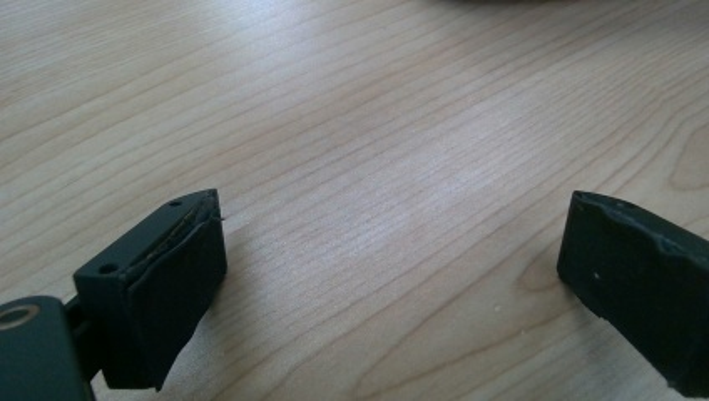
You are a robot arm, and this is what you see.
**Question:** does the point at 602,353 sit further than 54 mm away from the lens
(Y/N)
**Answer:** Y.

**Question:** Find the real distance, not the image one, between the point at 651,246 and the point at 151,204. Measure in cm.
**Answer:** About 11.9 cm.

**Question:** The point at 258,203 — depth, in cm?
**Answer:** About 10.5 cm.

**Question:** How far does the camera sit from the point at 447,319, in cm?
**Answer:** About 9.1 cm.

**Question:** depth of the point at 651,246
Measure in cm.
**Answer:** About 6.3 cm.

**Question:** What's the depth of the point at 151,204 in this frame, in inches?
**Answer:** About 4.1 in.

